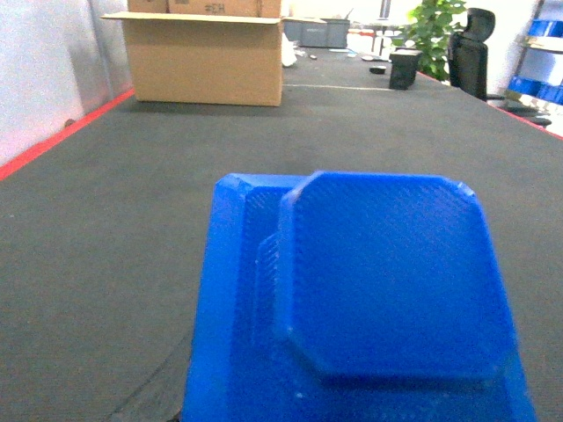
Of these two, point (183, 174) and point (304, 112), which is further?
point (304, 112)

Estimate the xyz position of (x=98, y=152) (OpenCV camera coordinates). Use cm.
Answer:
(-40.8, -14.5, 75.9)

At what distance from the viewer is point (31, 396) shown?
0.30m

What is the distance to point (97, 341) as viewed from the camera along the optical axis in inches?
13.52

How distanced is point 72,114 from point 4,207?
19.25 inches

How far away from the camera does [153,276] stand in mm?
426

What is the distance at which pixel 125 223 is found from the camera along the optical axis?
20.58 inches

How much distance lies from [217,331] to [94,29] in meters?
1.28

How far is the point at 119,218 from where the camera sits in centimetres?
53.5

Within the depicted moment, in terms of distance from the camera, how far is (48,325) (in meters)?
0.36

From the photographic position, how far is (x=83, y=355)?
0.33 metres

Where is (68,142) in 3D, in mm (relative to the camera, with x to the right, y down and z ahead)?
(-500, -174, 798)

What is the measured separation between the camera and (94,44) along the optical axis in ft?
3.46

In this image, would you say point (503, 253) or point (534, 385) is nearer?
point (534, 385)

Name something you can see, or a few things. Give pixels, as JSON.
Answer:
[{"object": "plant", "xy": [431, 36]}]

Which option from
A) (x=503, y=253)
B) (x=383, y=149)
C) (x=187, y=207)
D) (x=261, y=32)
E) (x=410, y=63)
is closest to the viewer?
(x=503, y=253)

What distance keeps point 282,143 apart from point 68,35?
638 millimetres

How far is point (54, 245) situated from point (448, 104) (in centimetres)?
128.4
